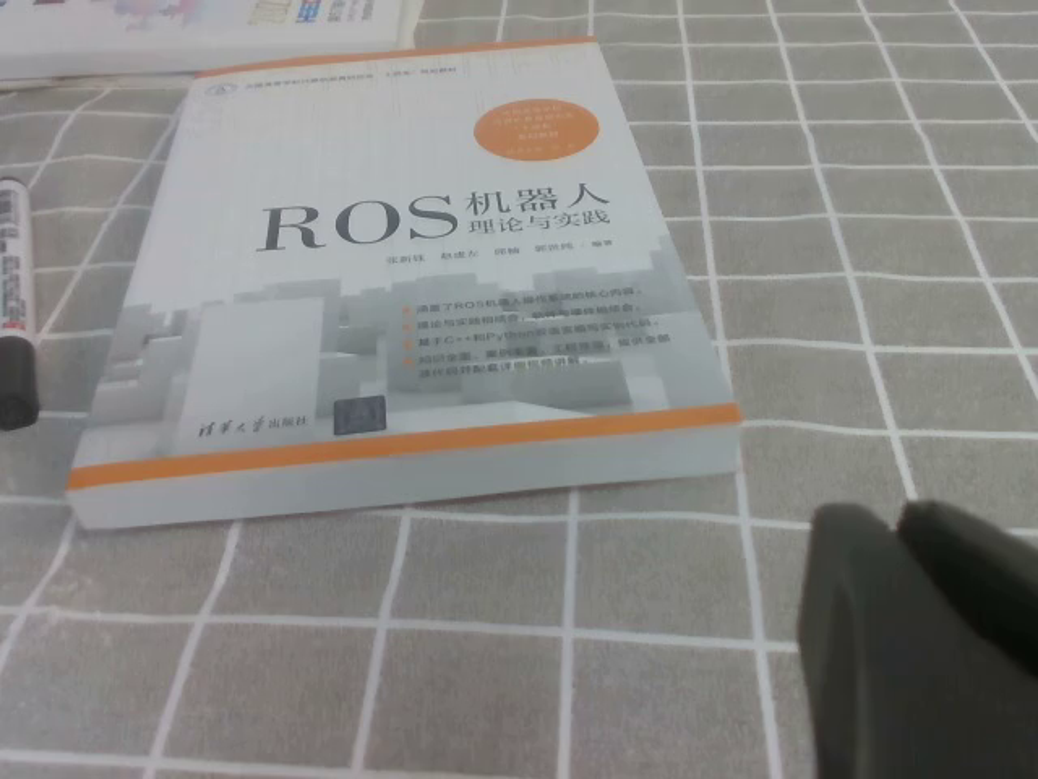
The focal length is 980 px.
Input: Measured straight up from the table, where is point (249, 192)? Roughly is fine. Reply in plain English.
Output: Relative to the table, the height of point (249, 192) is 2 centimetres.
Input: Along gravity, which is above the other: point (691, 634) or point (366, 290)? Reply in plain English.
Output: The one that's higher is point (366, 290).
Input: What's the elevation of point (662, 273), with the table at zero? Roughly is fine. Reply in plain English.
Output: Relative to the table, the height of point (662, 273) is 2 centimetres.
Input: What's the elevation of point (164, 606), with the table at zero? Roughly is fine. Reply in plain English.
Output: Point (164, 606) is 0 centimetres above the table.
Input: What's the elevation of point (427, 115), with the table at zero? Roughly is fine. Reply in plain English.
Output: Measured up from the table, point (427, 115) is at 2 centimetres.
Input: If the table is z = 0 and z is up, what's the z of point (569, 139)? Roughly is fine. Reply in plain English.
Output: Measured up from the table, point (569, 139) is at 2 centimetres.
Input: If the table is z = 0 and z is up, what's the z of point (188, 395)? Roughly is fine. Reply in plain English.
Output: Point (188, 395) is 2 centimetres above the table.
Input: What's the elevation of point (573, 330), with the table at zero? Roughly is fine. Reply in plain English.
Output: Measured up from the table, point (573, 330) is at 2 centimetres.
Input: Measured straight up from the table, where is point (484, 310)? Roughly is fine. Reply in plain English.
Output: Measured up from the table, point (484, 310) is at 2 centimetres.
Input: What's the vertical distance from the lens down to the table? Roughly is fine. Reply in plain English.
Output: The camera is 22 centimetres above the table.
